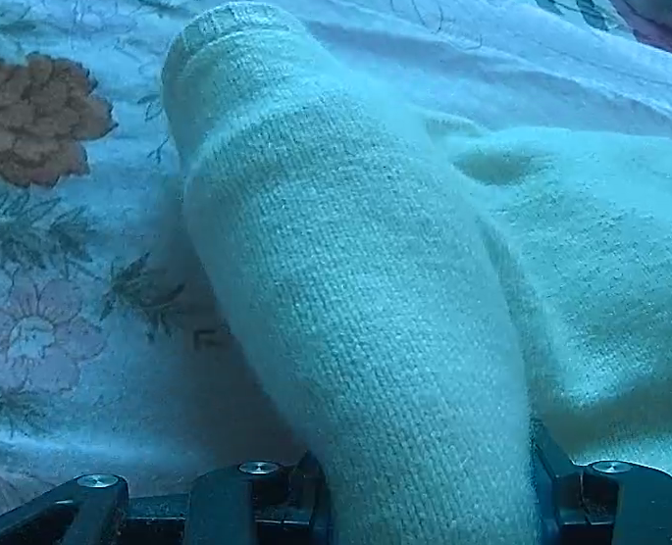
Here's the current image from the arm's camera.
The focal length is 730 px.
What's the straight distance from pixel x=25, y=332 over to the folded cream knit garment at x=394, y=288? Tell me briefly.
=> It comes to 9.3 cm.
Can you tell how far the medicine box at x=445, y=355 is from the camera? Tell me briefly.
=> There isn't a medicine box in this view.
